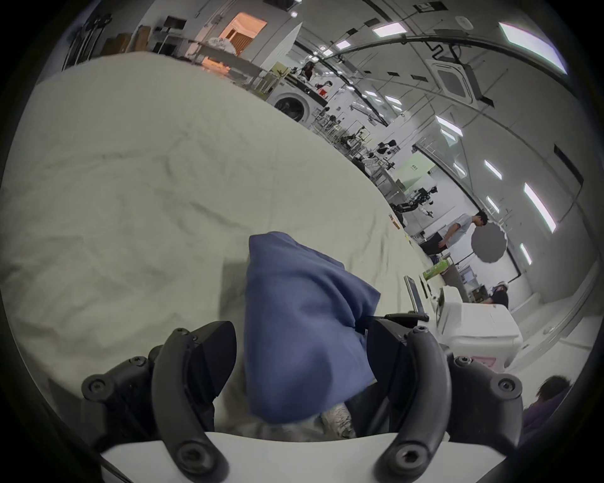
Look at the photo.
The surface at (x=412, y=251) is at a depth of 89.9 centimeters.
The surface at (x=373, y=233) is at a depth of 53.7 centimeters.
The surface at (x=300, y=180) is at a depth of 39.0 centimeters.
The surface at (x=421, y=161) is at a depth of 449.0 centimeters.
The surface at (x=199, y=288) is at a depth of 13.3 centimeters.
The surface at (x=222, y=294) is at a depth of 14.5 centimeters.
